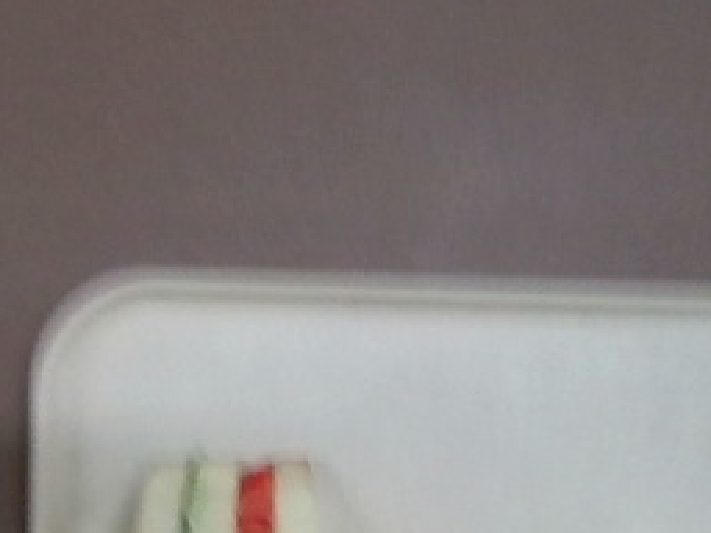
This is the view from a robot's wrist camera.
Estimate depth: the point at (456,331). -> Roughly 33.0 cm from the viewpoint.
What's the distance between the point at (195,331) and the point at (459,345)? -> My estimate is 7.9 cm.
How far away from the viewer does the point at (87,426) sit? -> Estimated at 30.9 cm.
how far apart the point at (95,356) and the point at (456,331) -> I'd say 10.8 cm.
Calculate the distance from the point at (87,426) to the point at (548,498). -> Around 14.1 cm.
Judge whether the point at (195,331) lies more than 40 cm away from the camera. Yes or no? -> No
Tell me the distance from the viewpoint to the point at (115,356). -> That's 31.2 cm.
